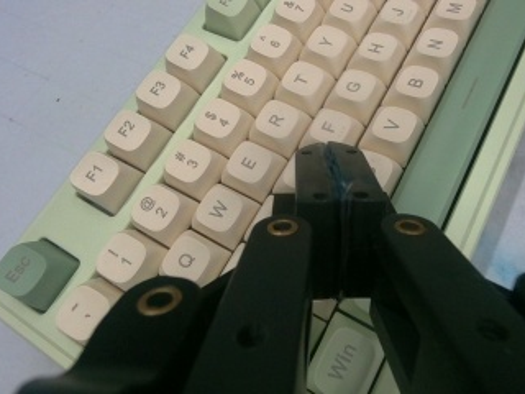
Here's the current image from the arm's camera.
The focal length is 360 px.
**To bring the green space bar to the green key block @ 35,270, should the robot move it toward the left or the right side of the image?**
left

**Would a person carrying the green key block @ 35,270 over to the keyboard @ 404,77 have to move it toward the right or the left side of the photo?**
right

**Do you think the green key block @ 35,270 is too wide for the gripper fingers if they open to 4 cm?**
no

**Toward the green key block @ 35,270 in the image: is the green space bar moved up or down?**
down

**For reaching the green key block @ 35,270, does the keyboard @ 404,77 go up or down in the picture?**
down

